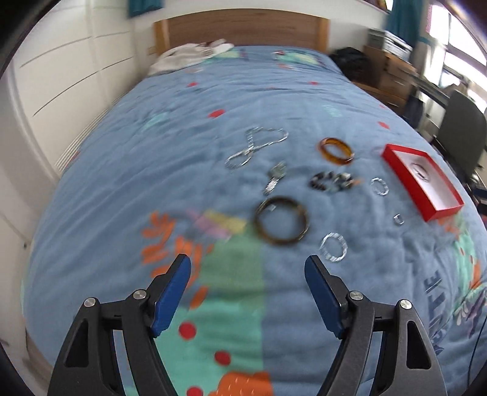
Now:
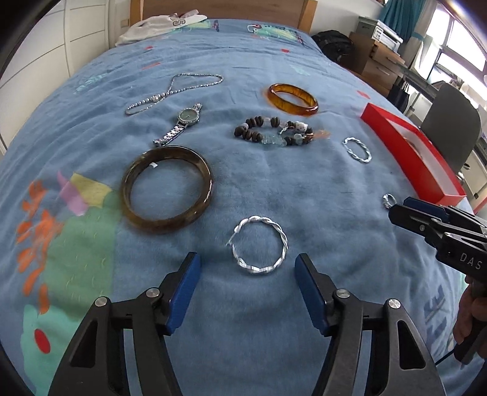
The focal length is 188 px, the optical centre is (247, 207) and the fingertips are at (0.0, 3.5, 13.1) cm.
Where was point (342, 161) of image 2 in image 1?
[370, 197]
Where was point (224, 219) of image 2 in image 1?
[316, 236]
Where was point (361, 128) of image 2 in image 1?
[382, 168]
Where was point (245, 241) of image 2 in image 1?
[327, 246]
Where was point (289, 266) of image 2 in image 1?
[348, 257]
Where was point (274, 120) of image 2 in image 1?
[330, 173]
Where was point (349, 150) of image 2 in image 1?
[374, 187]
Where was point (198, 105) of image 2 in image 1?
[283, 163]
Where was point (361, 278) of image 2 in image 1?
[381, 263]
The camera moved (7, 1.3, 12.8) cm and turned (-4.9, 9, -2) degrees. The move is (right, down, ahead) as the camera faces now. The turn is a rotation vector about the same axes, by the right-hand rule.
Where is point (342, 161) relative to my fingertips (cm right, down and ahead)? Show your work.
Match in image 1: (370, 197)
Lens distortion: too large to triangulate
Estimated depth ≈ 17.3 cm
Right of the camera ≈ 9.9 cm
Down from the camera ≈ -4.8 cm
From the fingertips = (right, down, depth) - fingertips = (9.9, -4.8, 17.3) - (0.0, 3.5, 13.1) = (9.9, -8.3, 4.2) cm
Between the fingers? no
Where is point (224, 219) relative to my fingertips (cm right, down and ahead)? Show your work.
Match in image 1: (316, 236)
Lens distortion: too large to triangulate
Estimated depth ≈ 12.8 cm
Right of the camera = (x - centre x) * depth / focal length = (224 - 247) * 12.8 / 188 = -1.6 cm
Down from the camera = (y - centre y) * depth / focal length = (219 - 207) * 12.8 / 188 = 0.8 cm
From the fingertips = (right, down, depth) - fingertips = (-1.6, 0.8, 12.8) - (0.0, 3.5, 13.1) = (-1.6, -2.7, -0.3) cm
Between the fingers? no
